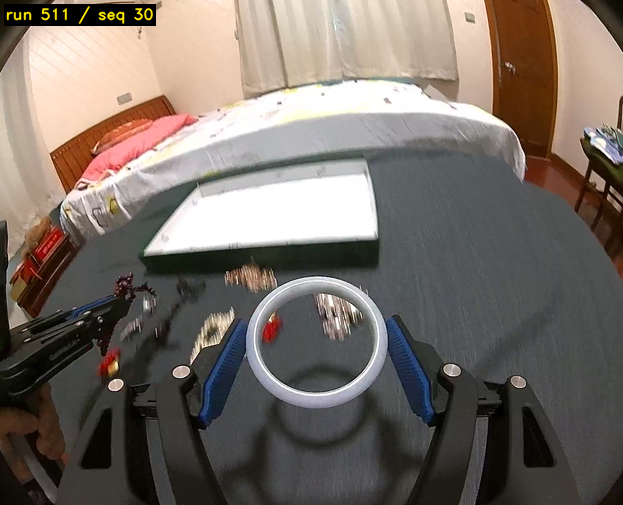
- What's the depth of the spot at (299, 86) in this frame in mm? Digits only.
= 1556
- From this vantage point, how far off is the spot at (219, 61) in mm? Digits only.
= 1502
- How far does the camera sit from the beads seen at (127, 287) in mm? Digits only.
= 178
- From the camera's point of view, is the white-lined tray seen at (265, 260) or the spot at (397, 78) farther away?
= spot at (397, 78)
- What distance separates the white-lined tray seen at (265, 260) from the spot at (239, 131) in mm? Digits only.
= 516
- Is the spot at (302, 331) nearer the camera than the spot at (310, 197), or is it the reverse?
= spot at (302, 331)
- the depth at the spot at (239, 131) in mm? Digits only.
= 610
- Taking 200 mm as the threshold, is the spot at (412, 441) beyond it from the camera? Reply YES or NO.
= NO.
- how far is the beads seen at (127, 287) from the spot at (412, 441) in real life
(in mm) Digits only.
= 260
